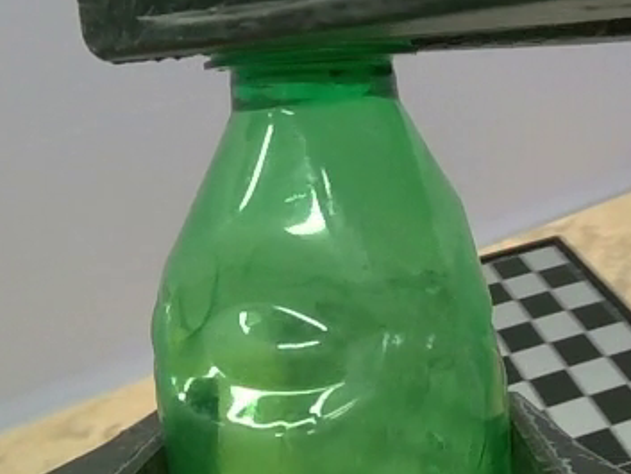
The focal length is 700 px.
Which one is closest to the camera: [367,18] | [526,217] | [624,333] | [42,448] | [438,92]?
[367,18]

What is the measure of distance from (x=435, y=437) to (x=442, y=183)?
0.039 meters

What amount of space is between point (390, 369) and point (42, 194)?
603 mm

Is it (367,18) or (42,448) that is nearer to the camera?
(367,18)

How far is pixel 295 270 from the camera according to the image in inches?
3.83

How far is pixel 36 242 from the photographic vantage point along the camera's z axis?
658 millimetres

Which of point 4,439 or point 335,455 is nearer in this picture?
point 335,455

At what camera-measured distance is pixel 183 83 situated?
643 millimetres

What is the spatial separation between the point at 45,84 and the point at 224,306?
0.567 meters

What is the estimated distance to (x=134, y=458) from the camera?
0.102 metres

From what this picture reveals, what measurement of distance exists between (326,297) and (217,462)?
0.030 meters

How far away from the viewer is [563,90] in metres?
0.764

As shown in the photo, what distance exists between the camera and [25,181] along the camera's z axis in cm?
63.6

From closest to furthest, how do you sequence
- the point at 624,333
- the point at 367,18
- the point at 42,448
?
the point at 367,18 < the point at 624,333 < the point at 42,448

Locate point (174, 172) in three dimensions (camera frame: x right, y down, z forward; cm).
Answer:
(-12.9, -5.8, 67.1)

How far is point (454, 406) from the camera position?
100 millimetres

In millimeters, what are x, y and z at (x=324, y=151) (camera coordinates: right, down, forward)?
(1, -12, 100)

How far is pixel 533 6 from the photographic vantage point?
0.061m

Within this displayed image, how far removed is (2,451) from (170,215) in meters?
0.262

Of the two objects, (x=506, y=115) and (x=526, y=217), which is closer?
(x=506, y=115)

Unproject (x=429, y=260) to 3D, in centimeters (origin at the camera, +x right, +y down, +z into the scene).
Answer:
(1.7, 0.3, 10.0)

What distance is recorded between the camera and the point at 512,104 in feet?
2.462

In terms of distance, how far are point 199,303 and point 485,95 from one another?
2.239ft
